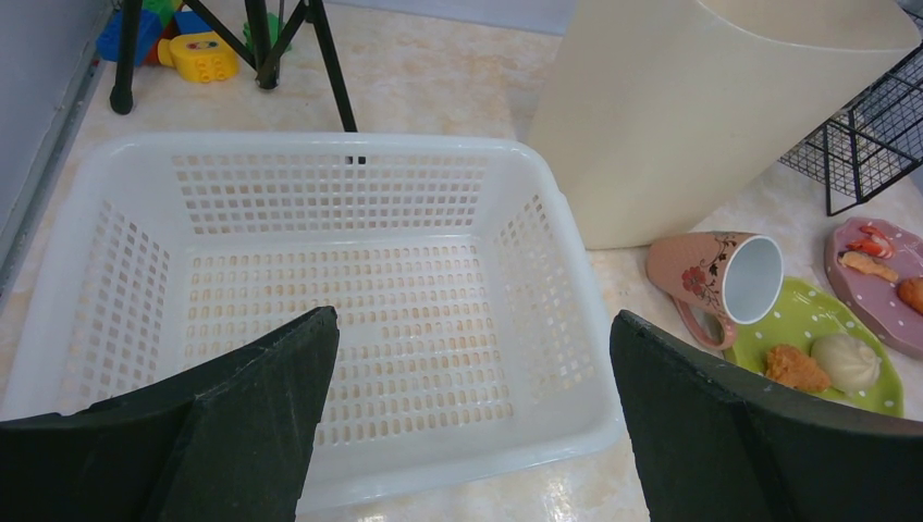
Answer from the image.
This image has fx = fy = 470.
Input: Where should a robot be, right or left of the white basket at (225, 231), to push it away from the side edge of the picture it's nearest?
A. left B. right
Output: A.
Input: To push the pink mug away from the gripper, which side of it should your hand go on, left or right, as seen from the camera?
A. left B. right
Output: A.
